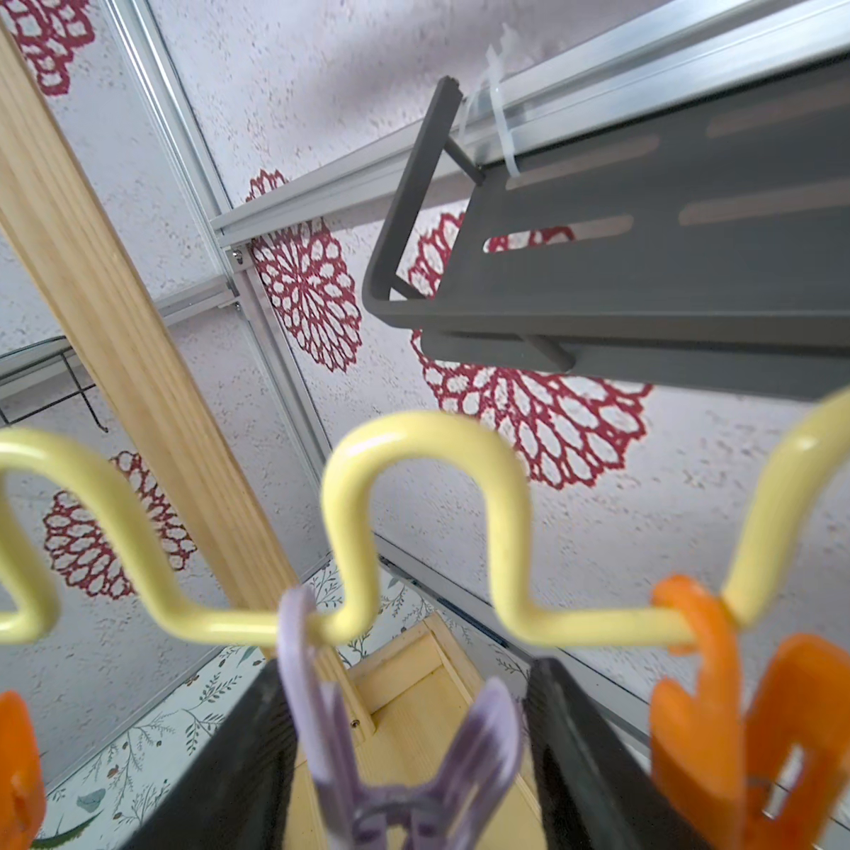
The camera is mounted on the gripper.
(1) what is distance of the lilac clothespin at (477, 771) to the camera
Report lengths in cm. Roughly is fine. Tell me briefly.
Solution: Maybe 8 cm.
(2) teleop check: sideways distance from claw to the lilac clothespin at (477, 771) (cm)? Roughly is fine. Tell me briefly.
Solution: Looks like 1 cm to the right.
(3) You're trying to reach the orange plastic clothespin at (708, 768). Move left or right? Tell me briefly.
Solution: It's right for the orange plastic clothespin at (708, 768).
